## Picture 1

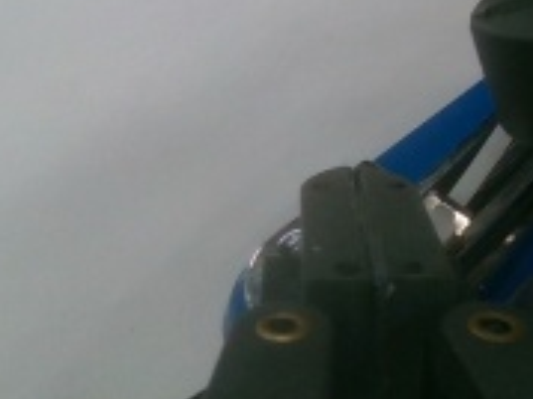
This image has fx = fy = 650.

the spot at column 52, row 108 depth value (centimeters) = 18.1
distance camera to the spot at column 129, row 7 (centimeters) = 21.0
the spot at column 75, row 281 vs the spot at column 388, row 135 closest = spot at column 75, row 281
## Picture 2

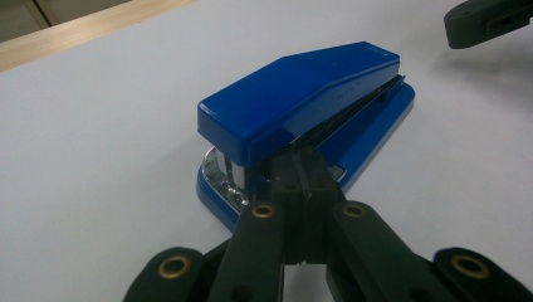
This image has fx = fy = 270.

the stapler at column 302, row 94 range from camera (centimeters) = 7.9
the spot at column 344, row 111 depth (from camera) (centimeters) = 11.4
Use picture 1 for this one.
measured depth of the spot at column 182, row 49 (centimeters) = 19.6
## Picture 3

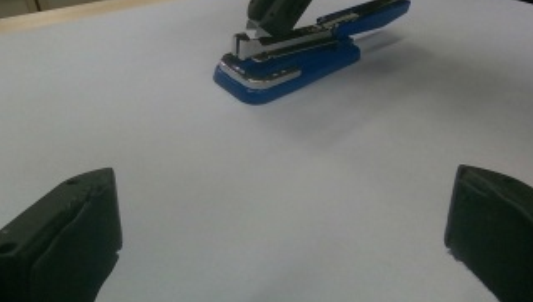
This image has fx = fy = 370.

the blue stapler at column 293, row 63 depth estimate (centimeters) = 29.0
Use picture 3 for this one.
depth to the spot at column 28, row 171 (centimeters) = 19.9
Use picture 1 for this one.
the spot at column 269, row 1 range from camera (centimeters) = 21.1
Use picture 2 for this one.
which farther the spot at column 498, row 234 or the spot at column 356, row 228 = spot at column 498, row 234
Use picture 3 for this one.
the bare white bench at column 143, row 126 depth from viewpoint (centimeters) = 23.9
